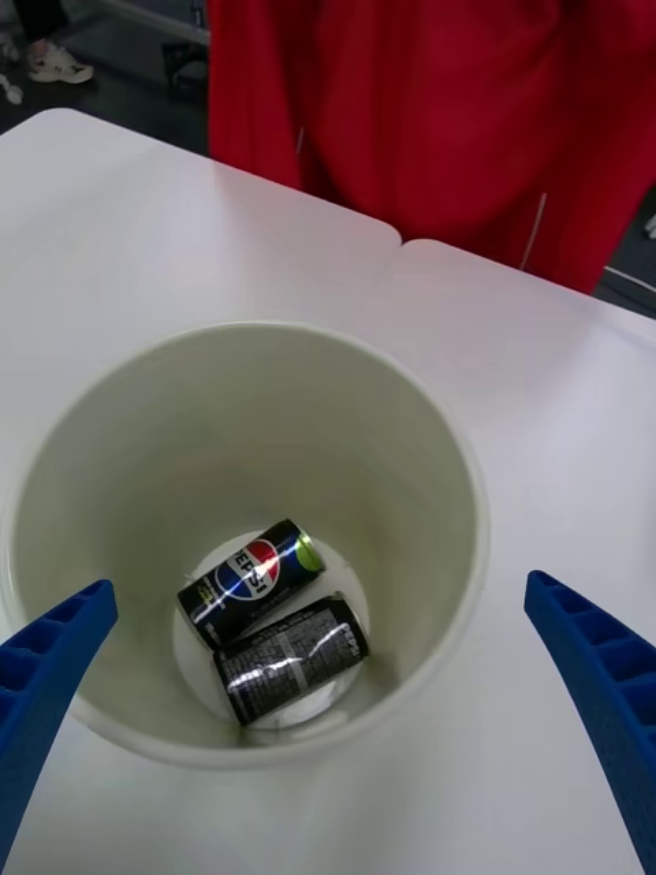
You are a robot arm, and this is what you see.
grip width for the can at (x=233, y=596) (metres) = 0.050
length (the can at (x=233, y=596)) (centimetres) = 10.2
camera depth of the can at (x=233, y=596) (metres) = 0.384
